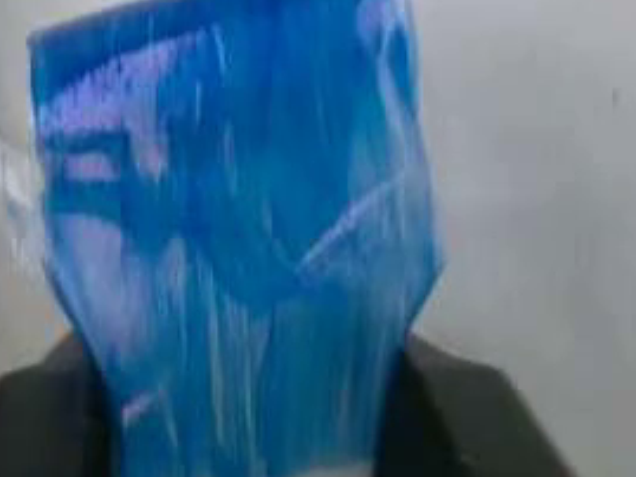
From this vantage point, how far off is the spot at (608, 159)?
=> About 19.5 cm.
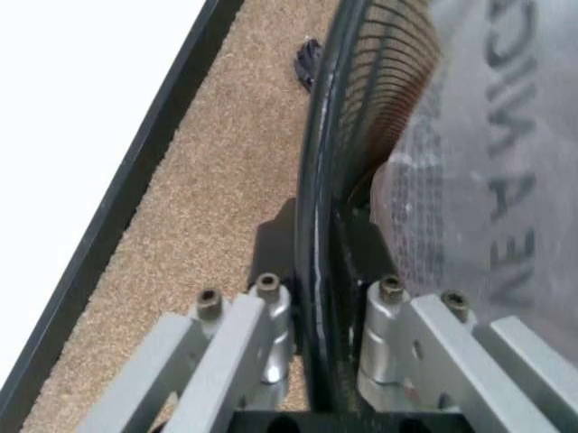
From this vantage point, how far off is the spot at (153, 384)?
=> About 6.6 cm.
